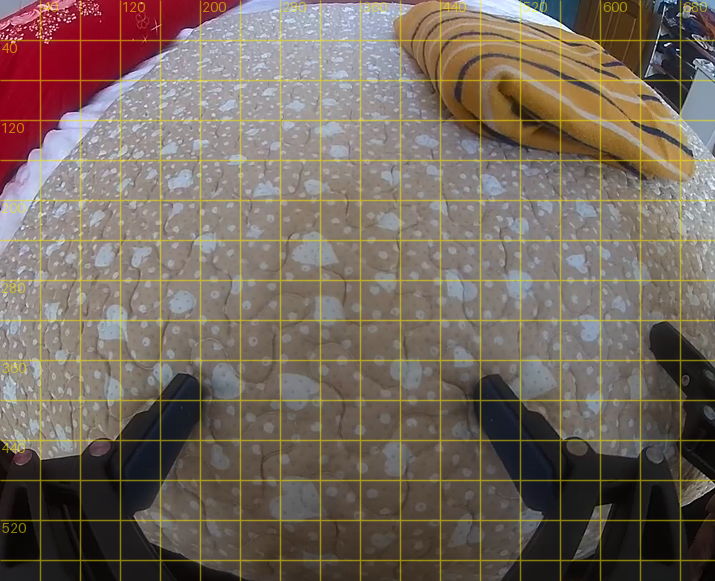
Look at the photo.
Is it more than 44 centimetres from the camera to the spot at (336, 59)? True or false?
False.
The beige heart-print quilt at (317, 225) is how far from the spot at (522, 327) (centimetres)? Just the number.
9
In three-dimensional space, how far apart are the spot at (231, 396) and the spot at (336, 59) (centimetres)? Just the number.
28
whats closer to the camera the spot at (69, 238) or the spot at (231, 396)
spot at (231, 396)
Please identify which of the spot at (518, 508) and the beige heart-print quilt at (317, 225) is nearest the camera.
spot at (518, 508)
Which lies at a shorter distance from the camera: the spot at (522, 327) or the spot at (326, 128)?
spot at (522, 327)
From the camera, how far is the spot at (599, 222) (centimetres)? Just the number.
13
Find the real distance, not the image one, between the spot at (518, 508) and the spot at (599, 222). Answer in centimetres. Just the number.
14
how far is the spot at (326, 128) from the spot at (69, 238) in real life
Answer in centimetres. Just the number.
17
